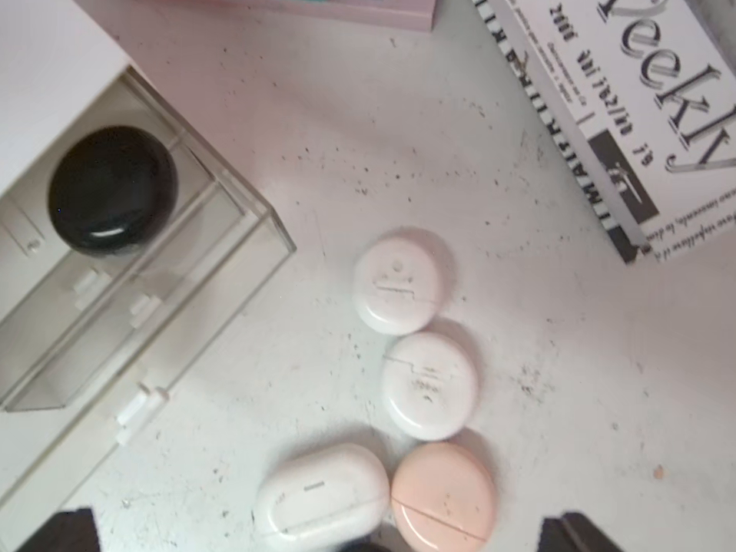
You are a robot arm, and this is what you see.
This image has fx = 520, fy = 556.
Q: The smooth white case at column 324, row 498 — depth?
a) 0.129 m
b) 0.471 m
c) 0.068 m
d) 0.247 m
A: d
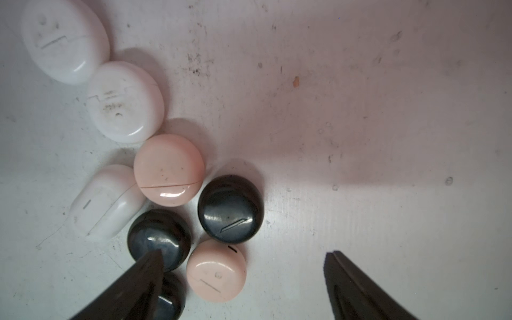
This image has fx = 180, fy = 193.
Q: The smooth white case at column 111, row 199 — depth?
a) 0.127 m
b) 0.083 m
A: a
